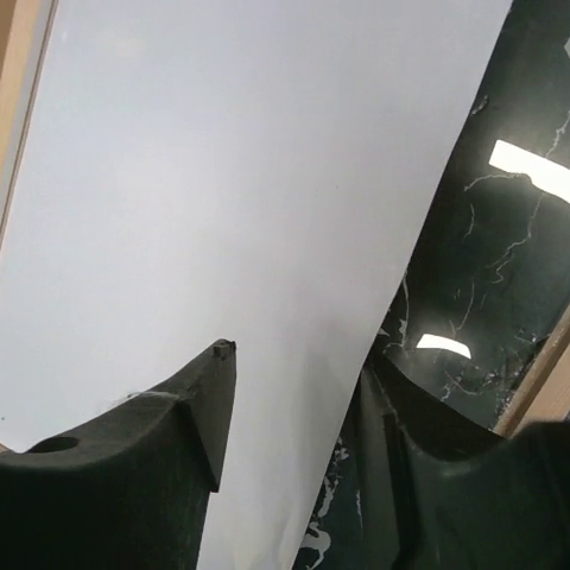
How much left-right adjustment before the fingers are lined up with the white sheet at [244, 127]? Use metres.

From here, 0.026m left.

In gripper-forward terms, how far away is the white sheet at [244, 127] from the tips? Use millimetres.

It's 142mm.

